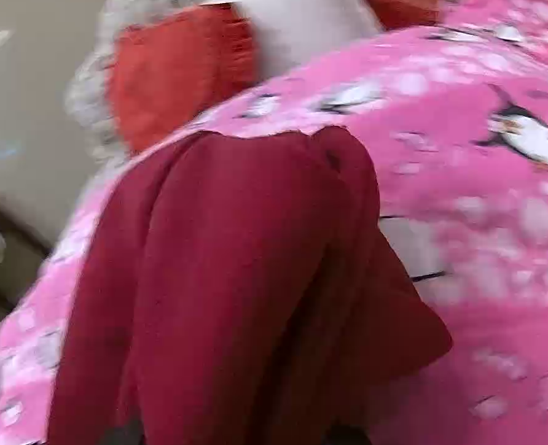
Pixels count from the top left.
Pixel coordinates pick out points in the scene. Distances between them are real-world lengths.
the point at [260, 431] → the point at [513, 279] length ... 144 mm
camera depth of the point at [349, 85] ... 266 mm
farther of the point at [277, 103] and the point at [228, 240] ... the point at [277, 103]
